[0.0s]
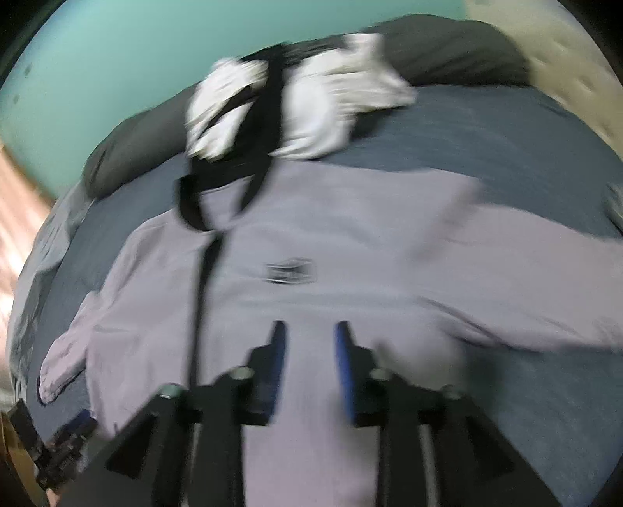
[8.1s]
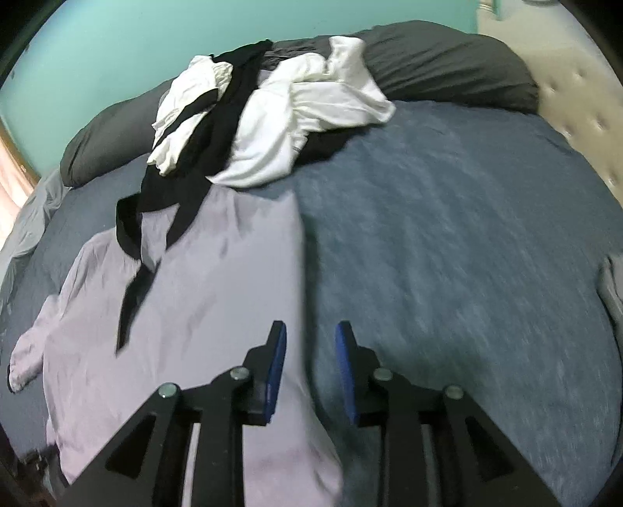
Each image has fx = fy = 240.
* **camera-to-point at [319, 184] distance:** 13 in
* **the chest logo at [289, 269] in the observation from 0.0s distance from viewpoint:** 10 in
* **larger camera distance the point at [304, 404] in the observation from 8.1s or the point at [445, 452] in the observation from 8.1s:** the point at [304, 404] in the observation from 8.1s
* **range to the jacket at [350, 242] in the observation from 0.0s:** 9 in
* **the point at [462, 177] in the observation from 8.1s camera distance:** 11 in
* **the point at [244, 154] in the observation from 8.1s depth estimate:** 13 in
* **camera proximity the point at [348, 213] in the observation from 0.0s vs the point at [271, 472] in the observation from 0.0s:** the point at [271, 472] in the observation from 0.0s
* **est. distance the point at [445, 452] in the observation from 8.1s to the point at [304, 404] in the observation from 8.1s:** 5 in
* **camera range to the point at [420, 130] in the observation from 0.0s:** 14 in
